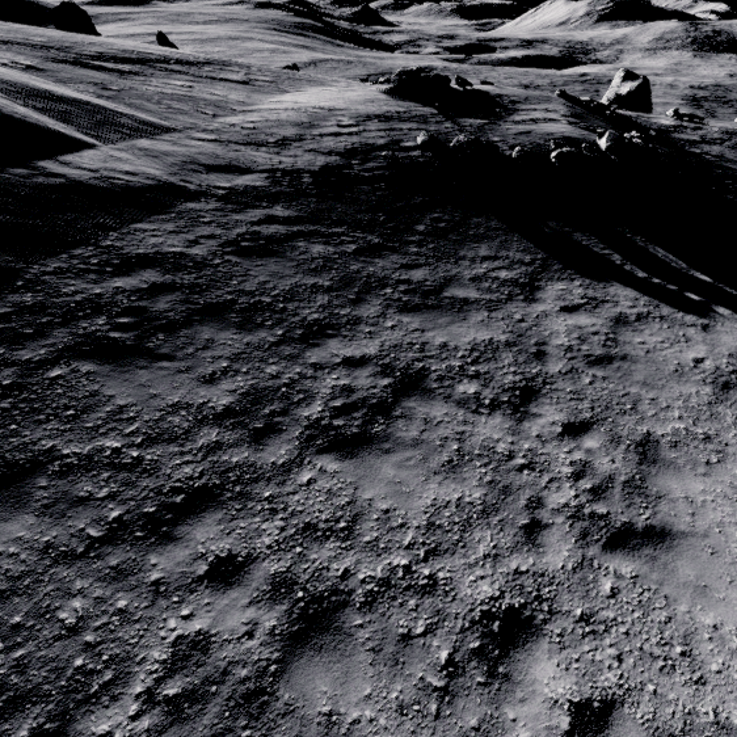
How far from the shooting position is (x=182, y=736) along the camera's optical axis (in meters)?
3.87

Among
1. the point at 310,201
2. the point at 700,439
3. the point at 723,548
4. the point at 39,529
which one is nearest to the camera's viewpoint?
the point at 39,529

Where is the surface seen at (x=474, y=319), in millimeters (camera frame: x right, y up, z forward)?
(2415, 1126, 9459)

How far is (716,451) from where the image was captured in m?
7.04

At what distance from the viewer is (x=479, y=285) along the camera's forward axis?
1063 centimetres

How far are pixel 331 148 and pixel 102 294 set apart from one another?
11128 mm

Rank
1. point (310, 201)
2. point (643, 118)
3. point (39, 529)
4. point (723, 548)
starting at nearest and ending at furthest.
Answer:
1. point (39, 529)
2. point (723, 548)
3. point (310, 201)
4. point (643, 118)

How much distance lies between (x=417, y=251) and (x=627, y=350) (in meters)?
5.81

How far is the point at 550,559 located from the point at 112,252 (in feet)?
32.7

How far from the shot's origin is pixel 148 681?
13.6 ft

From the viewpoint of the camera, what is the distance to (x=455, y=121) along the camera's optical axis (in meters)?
17.9

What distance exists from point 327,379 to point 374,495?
2.42 meters

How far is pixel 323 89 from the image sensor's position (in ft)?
72.3

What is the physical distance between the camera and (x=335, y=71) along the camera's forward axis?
68490 mm

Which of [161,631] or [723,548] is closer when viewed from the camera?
[161,631]

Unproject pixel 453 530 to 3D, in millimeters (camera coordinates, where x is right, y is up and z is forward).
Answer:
(1142, -2166, 5637)

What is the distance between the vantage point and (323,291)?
945 cm

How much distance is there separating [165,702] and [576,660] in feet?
13.9

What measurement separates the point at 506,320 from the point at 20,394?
8965 mm

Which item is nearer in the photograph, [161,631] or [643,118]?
[161,631]

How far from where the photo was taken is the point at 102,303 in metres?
7.86

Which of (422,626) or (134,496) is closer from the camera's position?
(422,626)

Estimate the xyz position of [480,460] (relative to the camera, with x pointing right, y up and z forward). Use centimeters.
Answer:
(177, -144, 655)
